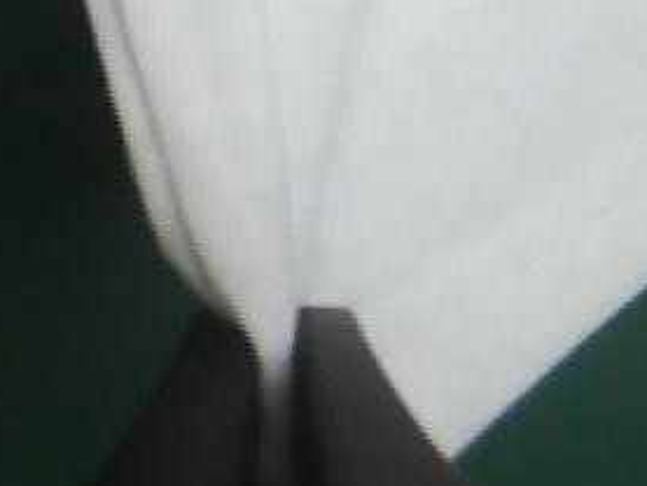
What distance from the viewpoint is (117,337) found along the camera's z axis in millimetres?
229

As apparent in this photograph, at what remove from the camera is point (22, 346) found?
0.225 m

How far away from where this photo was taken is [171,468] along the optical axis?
88 mm

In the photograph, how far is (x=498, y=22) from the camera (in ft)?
0.705

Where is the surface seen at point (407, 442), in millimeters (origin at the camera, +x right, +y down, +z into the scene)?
(6, 15, 92)

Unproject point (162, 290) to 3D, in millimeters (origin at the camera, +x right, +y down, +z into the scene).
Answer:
(-32, 9, 228)

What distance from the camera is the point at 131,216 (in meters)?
0.223

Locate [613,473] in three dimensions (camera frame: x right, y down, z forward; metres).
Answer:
(0.061, 0.048, 0.259)

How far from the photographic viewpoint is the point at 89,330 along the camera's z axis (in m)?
0.227

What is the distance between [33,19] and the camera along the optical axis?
208mm

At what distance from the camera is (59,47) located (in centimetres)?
21.1

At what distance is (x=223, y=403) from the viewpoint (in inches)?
3.81
